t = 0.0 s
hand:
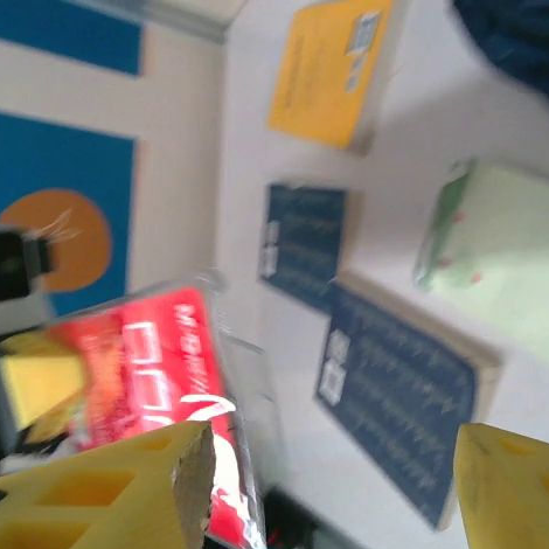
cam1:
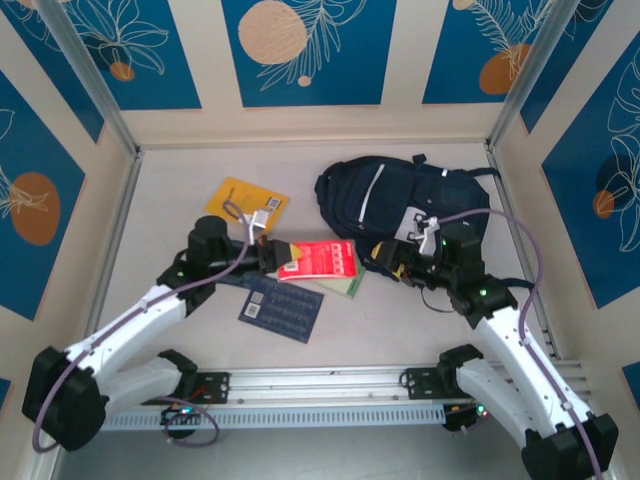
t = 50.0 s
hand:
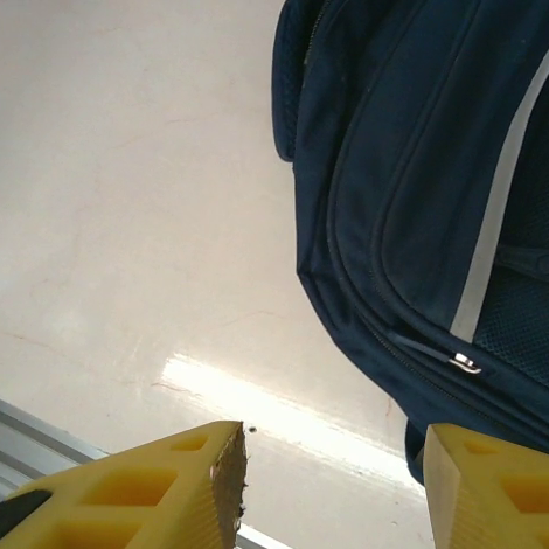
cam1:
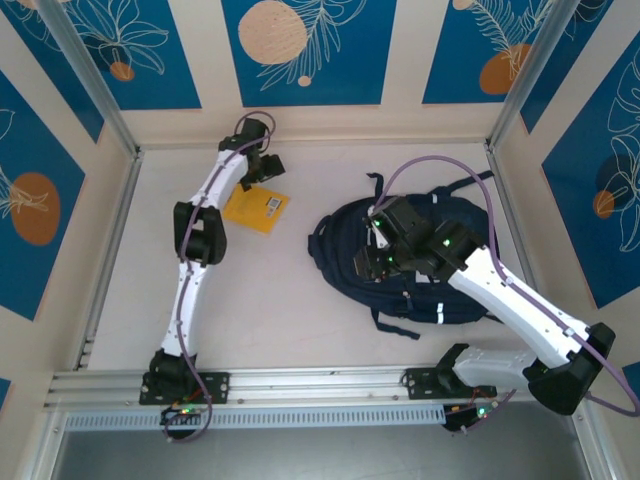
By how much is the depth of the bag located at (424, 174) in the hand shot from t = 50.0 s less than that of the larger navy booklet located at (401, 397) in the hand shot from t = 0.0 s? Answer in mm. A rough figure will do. 156 mm.
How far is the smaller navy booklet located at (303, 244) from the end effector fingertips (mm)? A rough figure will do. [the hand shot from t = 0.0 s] 418 mm.
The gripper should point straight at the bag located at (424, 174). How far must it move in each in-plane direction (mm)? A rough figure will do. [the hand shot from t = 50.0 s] 39 mm right, 24 mm up.
